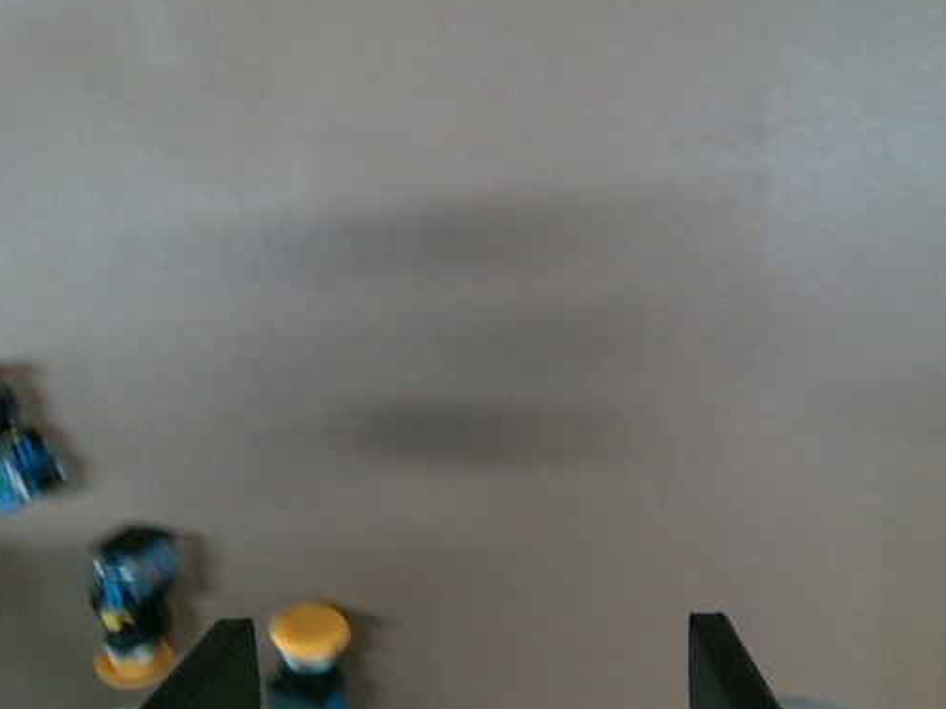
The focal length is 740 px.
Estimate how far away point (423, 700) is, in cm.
40.3
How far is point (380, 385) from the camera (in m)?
0.37
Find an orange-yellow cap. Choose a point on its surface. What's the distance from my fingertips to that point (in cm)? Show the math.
Where the fingertips would meet: at (473, 628), depth ≈ 16.4 cm
Orange-yellow cap: at (309, 632), depth ≈ 38.0 cm
Forward = object depth - fingertip depth = 38.0 - 16.4 = 21.6 cm
Right of the fingertips ≈ -9.9 cm
Down from the fingertips ≈ 8.1 cm
Straight-line distance = sqrt(forward^2 + right^2 + down^2) = sqrt(21.6^2 + (-9.9)^2 + 8.1^2) = 25.1 cm
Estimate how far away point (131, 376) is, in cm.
39.6
